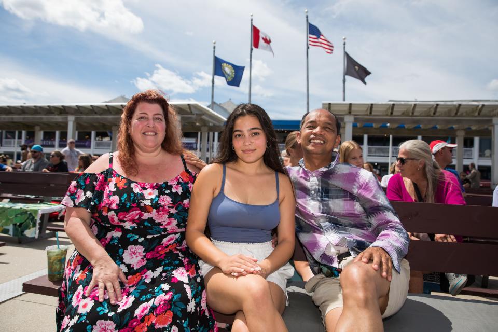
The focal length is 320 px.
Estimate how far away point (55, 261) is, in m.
2.271
